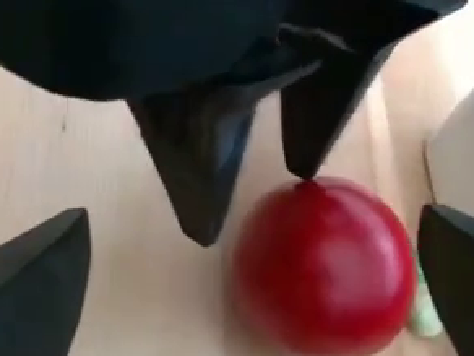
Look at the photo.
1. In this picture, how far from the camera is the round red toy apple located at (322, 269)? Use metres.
Somewhere near 0.181 m.
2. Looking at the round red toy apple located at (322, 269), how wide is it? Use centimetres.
6.3 cm wide.
